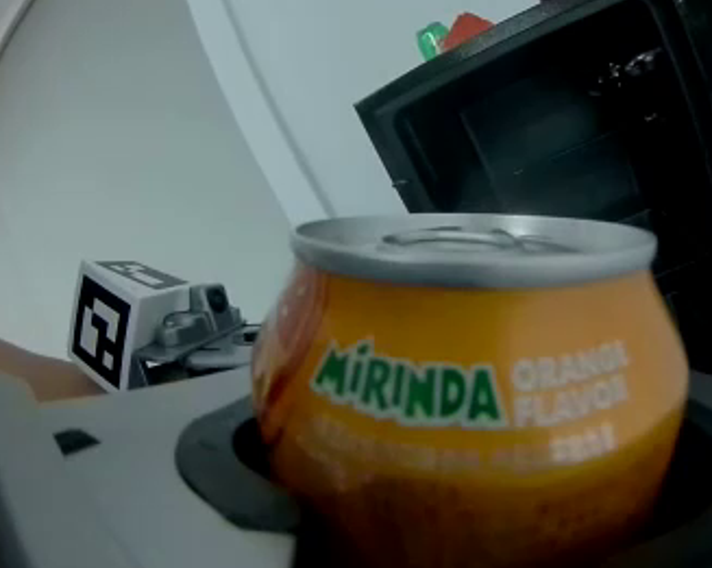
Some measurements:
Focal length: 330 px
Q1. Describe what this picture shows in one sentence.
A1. A close-up of an orange Mirinda can with a silver top, with a white cube bearing black-and-white markers to its left and a dark, box-like object behind it.

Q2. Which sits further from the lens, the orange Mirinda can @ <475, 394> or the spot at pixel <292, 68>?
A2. That would be the spot at pixel <292, 68>.

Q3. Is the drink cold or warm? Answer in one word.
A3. Unknown

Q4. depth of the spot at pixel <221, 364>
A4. I'd estimate 21.0 centimetres.

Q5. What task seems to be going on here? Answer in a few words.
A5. Gripping a soda can

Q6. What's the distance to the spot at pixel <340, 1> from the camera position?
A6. Around 57.6 centimetres.

